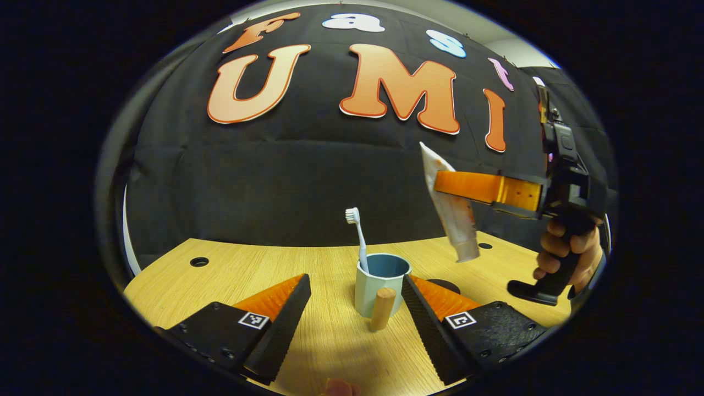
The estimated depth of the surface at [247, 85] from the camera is 12.6in.
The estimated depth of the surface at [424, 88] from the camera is 15.4in.
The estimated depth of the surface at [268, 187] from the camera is 16.5in.
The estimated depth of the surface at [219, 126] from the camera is 13.5in.
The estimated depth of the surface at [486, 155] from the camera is 19.7in.
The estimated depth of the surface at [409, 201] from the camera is 19.8in.
